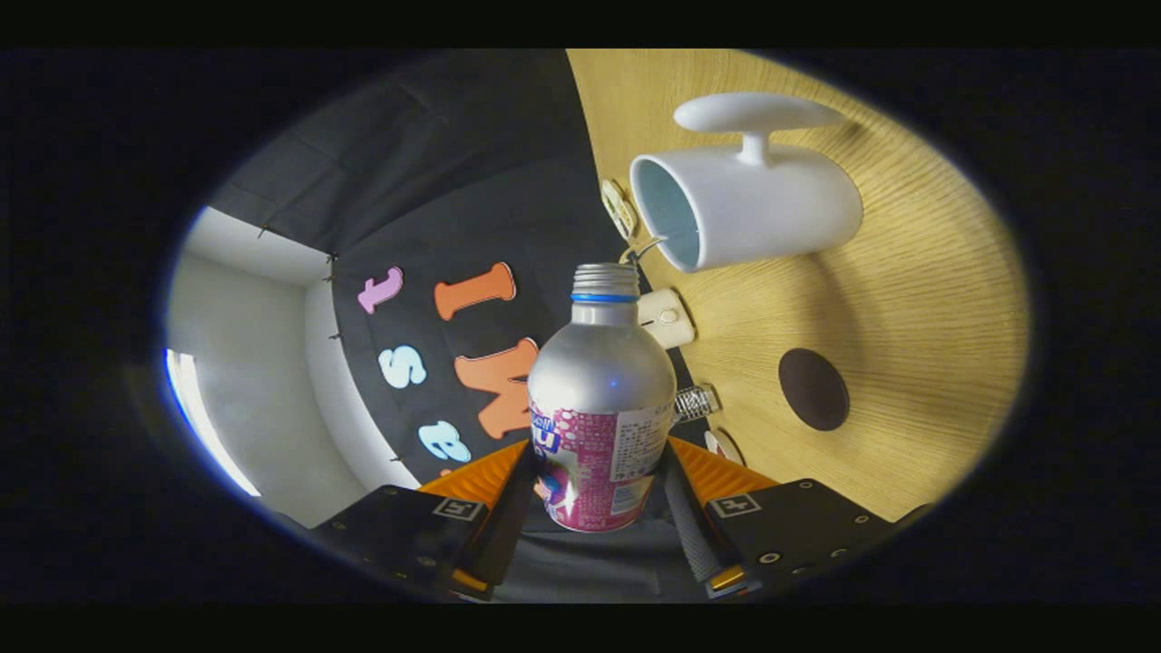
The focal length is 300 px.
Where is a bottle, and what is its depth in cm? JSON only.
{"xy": [599, 408], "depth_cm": 10.1}
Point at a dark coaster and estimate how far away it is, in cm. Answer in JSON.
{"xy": [814, 388], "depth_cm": 19.0}
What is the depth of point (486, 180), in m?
0.858
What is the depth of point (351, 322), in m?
0.986
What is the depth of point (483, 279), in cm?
91.2
